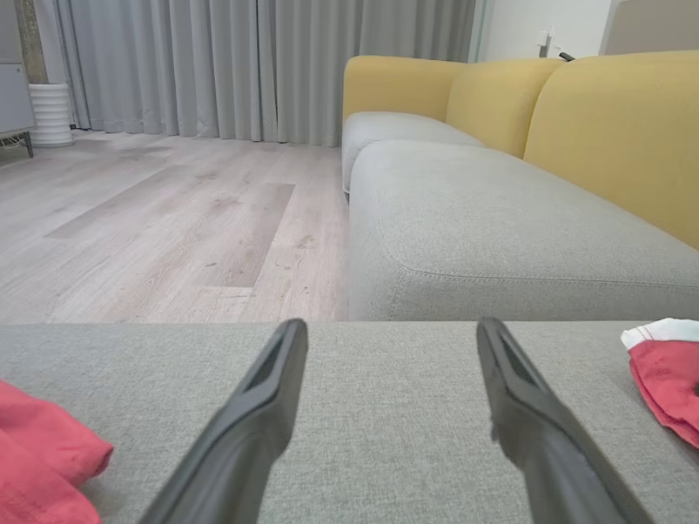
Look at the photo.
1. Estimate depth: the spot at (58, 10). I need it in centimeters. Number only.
316.1
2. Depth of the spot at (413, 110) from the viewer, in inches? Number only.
105.4
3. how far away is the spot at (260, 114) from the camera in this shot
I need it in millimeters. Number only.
3457
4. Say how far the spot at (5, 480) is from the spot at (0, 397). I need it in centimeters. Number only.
5.5
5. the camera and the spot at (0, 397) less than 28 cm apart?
yes
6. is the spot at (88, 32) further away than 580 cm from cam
no
